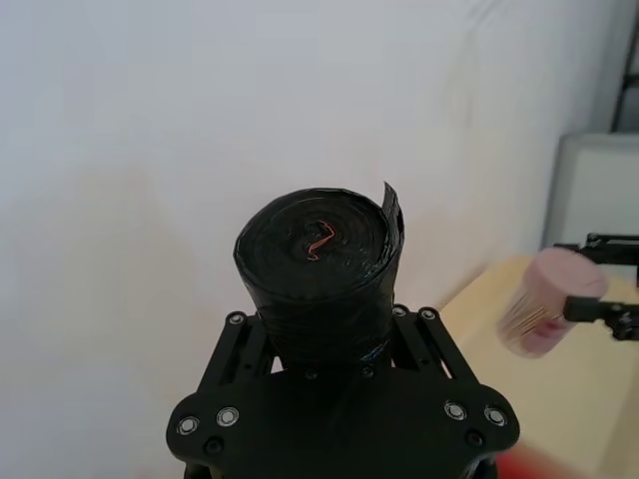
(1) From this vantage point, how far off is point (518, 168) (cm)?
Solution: about 70.5 cm
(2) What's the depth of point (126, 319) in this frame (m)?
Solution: about 0.239 m
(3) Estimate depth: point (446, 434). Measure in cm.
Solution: about 9.8 cm
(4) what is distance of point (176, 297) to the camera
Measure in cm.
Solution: about 26.2 cm
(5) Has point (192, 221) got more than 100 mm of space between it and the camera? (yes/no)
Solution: yes
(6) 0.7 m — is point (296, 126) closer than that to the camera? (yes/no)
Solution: yes
